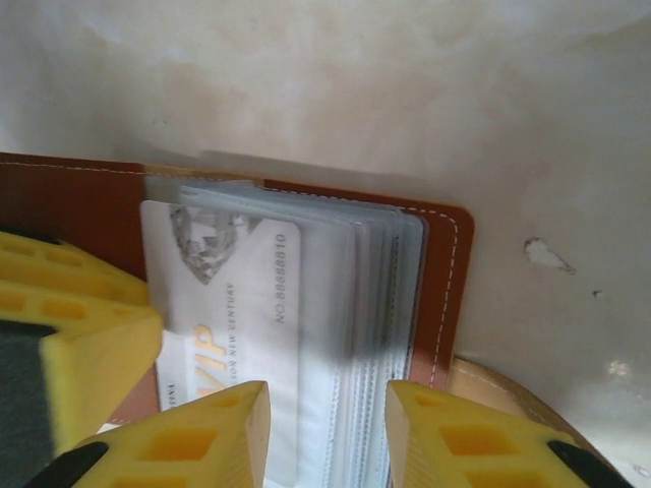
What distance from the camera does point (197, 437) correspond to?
6.9 cm

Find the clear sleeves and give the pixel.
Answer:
[376, 306]

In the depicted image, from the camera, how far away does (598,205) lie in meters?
0.085

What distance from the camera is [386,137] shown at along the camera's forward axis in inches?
3.92

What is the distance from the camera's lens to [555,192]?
0.087 meters

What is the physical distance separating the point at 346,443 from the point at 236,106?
103 millimetres

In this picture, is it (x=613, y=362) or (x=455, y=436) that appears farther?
(x=613, y=362)

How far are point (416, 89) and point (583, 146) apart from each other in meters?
0.038

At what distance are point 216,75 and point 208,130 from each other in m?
0.016

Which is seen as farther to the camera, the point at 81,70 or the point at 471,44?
the point at 81,70

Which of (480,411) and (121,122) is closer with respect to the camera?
(480,411)

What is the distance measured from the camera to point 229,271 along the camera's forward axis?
0.113 metres

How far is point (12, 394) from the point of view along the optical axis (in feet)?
0.278

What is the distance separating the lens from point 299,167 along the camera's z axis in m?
0.112

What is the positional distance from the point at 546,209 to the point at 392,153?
1.49 inches

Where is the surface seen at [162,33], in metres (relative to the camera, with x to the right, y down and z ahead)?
(-0.049, -0.064, 0.118)

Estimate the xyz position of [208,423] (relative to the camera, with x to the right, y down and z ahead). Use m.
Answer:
(-0.021, 0.031, 0.070)

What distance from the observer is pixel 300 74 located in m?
0.104
